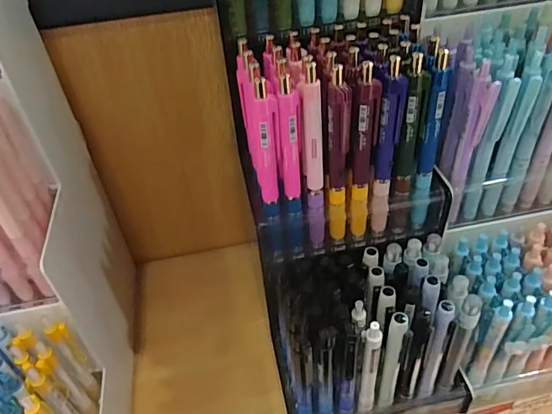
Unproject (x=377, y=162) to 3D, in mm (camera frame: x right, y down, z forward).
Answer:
(68, -29, 306)

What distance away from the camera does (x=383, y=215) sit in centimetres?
33.9

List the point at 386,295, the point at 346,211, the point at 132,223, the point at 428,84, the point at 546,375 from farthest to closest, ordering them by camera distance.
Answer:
the point at 132,223, the point at 546,375, the point at 346,211, the point at 386,295, the point at 428,84

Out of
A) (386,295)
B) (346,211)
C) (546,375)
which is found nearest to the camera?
(386,295)

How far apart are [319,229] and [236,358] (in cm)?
19.5

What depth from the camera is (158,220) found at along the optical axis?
534 millimetres

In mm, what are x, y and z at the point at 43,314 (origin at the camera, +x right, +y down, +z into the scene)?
(-162, 75, 319)

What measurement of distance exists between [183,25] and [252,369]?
32.5cm

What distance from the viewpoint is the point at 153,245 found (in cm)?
55.2

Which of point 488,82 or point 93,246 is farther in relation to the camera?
point 93,246

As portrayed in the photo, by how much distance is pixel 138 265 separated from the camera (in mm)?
564

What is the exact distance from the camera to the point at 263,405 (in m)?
0.427

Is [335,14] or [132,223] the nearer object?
[335,14]

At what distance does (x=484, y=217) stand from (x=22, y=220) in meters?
0.334

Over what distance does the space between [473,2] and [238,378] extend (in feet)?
1.242

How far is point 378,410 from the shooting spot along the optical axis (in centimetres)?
35.9

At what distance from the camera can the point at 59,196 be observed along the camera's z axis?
349 mm

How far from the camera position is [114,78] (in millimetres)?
417

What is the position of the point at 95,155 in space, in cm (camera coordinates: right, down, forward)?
(-18.2, -5.2, 46.3)

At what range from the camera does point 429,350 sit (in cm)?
31.5

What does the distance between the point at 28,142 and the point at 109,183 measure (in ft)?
0.540

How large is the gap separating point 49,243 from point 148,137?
177 mm

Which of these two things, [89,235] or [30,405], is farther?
[89,235]
